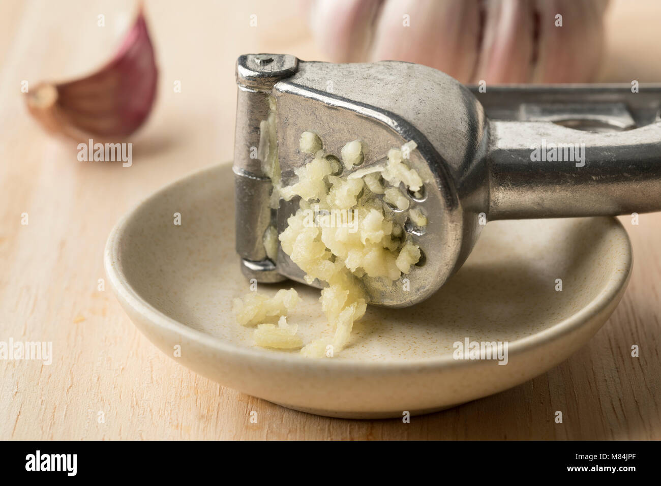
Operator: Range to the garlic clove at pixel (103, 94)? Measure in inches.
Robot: 11.1 inches from the camera.
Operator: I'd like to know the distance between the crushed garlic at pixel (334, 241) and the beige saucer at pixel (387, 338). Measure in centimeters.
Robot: Close to 2.0 centimeters.
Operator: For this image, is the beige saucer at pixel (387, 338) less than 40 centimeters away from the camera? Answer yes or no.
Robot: Yes
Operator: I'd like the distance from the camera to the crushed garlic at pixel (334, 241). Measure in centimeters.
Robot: It's roughly 19.9 centimeters from the lens.
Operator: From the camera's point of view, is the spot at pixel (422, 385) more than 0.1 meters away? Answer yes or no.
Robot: Yes
